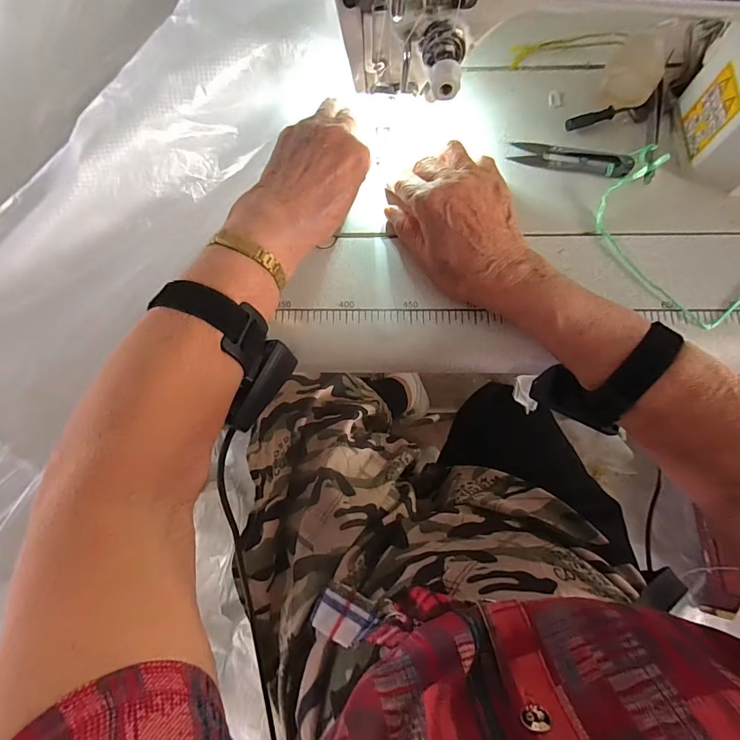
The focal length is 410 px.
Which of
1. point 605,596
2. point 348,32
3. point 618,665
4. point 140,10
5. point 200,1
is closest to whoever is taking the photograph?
point 618,665

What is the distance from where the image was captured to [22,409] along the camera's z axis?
25.0 centimetres

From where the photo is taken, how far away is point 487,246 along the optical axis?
283 mm

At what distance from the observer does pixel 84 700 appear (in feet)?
0.412

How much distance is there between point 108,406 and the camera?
19.2cm

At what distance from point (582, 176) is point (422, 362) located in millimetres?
208

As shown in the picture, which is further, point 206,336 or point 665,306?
point 665,306

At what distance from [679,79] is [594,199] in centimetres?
13.9

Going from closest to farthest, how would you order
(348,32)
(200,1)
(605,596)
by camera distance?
(348,32) < (200,1) < (605,596)

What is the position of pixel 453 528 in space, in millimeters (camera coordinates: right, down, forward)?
(87, 164, 423)

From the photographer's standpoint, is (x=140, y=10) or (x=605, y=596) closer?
(x=605, y=596)

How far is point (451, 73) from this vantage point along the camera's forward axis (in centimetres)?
22.0

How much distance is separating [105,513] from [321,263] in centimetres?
22.9

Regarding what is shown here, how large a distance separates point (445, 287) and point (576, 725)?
0.261m

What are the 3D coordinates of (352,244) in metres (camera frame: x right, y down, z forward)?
(-0.015, -0.103, 0.335)

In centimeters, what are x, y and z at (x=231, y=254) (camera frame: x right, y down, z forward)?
(-8.5, -7.1, 25.0)

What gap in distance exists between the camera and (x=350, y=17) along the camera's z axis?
0.746 feet

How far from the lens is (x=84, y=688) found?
128mm

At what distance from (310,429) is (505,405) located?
275 millimetres

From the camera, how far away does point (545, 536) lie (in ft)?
1.339

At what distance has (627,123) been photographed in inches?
13.79

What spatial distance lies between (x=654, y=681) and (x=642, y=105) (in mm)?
415

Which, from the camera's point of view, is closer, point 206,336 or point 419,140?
point 206,336
